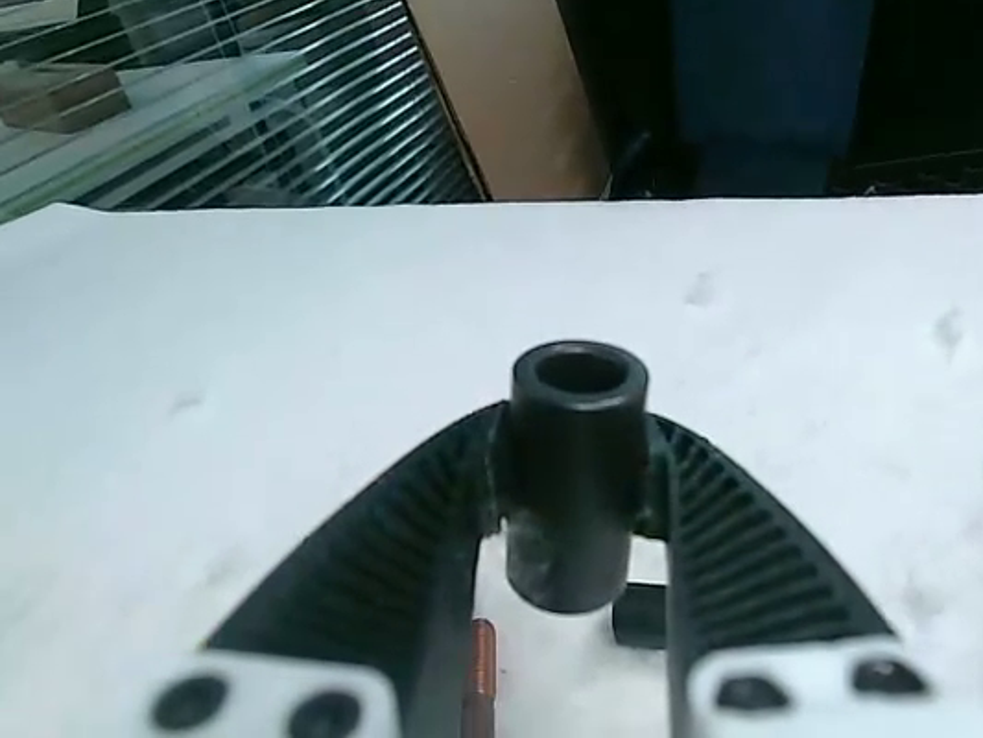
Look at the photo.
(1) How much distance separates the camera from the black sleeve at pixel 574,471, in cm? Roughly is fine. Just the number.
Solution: 12
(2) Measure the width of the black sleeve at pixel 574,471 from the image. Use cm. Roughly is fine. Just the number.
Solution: 2
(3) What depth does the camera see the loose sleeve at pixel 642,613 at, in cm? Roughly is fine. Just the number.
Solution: 22
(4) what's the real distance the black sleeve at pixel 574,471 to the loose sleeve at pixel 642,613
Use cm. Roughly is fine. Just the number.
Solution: 12
